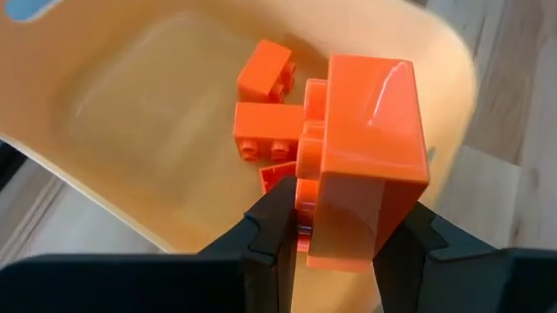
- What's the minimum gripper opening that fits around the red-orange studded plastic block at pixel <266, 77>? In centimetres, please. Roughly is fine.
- 3 cm
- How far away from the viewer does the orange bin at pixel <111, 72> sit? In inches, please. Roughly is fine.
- 8 in
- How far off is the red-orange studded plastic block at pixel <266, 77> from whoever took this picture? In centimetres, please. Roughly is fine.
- 18 cm
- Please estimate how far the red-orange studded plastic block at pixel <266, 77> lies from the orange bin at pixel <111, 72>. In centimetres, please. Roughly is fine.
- 10 cm
